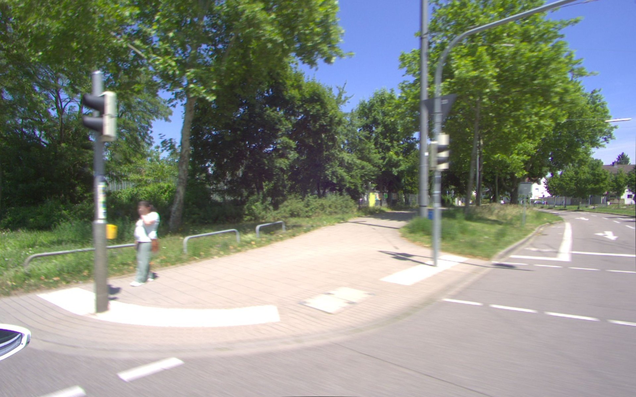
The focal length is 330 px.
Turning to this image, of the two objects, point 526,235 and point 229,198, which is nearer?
point 526,235

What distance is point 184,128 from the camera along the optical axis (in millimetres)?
12544

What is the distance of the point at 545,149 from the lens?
3644 centimetres

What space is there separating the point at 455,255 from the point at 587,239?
9656 millimetres

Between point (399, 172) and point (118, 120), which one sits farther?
point (399, 172)

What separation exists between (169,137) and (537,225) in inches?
840

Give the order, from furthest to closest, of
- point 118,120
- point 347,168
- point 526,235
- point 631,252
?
point 347,168 → point 526,235 → point 631,252 → point 118,120

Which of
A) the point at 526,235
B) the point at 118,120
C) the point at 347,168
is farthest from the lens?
the point at 347,168

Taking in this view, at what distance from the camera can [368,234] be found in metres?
12.5

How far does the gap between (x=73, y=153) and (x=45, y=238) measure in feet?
47.9

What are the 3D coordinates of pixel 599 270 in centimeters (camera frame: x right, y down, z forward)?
(651, 148, 754)

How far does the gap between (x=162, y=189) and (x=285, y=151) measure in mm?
7653

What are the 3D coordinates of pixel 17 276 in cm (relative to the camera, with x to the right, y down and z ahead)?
(-525, 120, 568)

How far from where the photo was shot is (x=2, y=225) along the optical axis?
14452 millimetres

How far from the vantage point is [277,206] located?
61.5ft

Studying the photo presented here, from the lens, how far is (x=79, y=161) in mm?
21828

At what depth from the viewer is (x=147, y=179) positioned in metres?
21.8

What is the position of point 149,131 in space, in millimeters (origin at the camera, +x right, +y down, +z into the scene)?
(-14784, -6173, 28553)

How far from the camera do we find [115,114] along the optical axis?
169 inches

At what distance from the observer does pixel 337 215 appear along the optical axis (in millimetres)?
19838

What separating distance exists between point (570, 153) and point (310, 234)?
39.9 metres

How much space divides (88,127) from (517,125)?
90.8ft

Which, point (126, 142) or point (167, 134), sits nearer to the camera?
point (167, 134)
